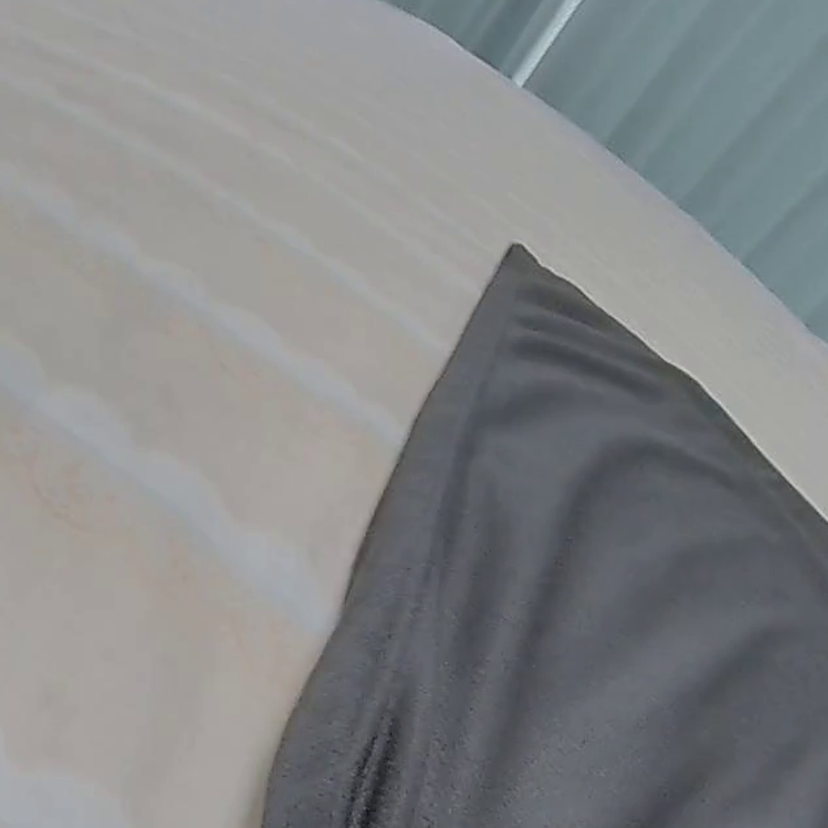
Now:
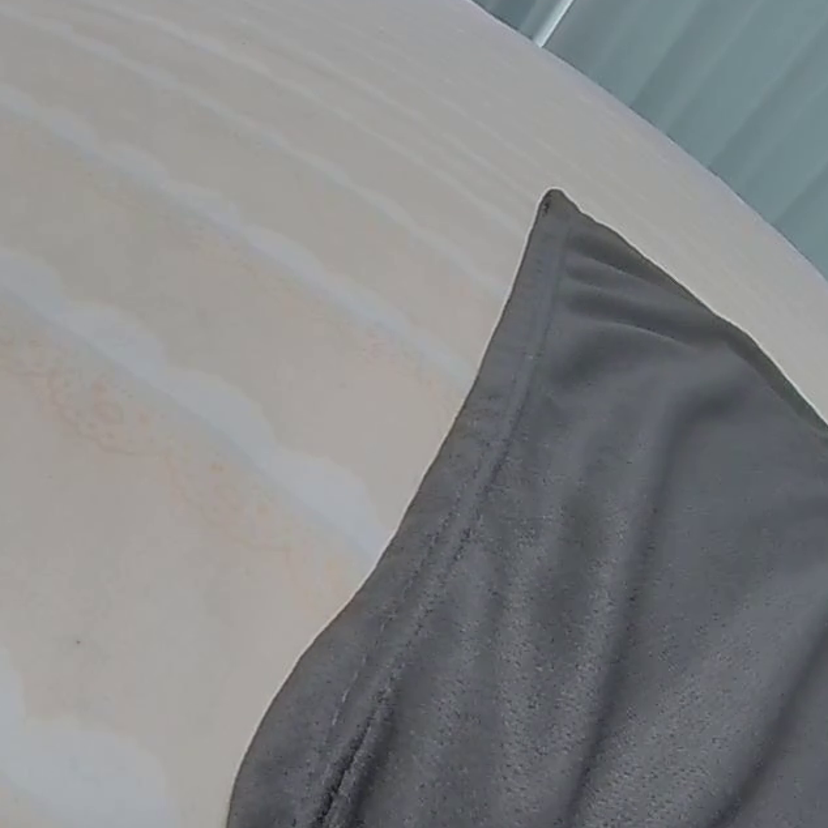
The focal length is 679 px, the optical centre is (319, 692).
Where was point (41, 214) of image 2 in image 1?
[21, 294]
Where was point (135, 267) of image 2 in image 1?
[106, 347]
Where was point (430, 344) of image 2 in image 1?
[376, 413]
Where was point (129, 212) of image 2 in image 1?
[103, 290]
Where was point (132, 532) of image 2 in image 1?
[99, 603]
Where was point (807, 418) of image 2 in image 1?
[746, 466]
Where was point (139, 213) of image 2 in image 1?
[111, 291]
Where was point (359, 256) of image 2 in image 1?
[315, 327]
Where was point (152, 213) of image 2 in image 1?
[123, 291]
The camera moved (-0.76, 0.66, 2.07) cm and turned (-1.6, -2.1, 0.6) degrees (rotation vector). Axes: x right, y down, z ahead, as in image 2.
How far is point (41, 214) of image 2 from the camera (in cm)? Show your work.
Same point in image 1: (21, 294)
Lens distortion: too large to triangulate
Estimated depth ≈ 14.3 cm
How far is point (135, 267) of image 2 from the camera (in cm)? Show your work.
Same point in image 1: (106, 347)
Lens distortion: too large to triangulate
Estimated depth ≈ 14.7 cm
